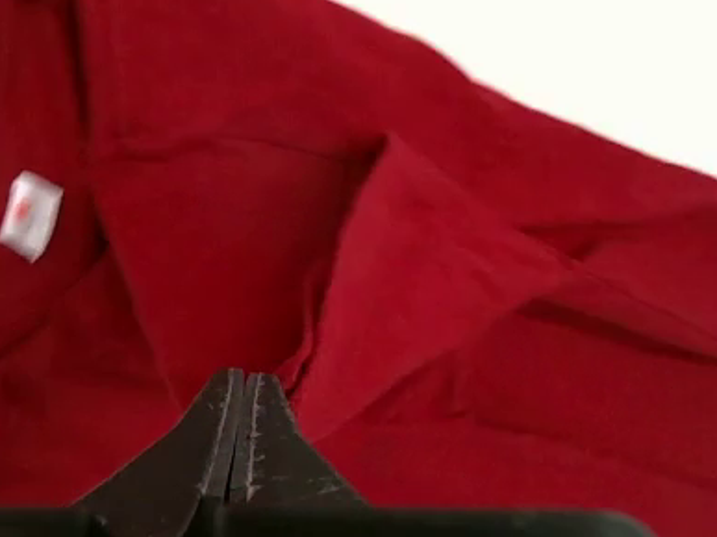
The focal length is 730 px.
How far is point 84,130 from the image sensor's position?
26.9 cm

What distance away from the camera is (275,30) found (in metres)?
0.296

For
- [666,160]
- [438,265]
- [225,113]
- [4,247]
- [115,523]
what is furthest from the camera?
[666,160]

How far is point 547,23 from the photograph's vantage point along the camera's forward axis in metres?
0.361

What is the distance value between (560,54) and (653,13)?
2.39 inches

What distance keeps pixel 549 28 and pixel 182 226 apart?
0.200 meters

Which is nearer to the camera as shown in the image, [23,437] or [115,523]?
[115,523]

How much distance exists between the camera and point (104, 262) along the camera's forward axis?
27.7 cm

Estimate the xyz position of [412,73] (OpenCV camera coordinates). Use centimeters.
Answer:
(2.3, -8.5, 32.8)

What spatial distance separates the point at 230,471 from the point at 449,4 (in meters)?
0.288

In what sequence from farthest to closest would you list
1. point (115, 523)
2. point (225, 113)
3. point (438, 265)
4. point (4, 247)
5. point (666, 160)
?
1. point (666, 160)
2. point (438, 265)
3. point (225, 113)
4. point (4, 247)
5. point (115, 523)

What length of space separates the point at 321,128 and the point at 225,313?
8.9 cm

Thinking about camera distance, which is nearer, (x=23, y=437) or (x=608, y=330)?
(x=23, y=437)

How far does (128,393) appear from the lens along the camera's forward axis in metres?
0.286

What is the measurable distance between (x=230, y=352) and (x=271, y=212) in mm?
62

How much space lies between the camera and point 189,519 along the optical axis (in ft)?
0.236

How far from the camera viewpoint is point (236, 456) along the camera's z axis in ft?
0.311

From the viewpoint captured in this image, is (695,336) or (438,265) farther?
(695,336)

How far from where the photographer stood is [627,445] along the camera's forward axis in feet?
1.446

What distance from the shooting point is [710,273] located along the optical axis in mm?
444

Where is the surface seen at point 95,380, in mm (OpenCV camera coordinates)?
(-104, 44, 277)

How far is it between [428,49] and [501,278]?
0.363 feet

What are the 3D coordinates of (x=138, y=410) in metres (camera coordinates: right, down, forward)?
(-0.091, 0.059, 0.290)
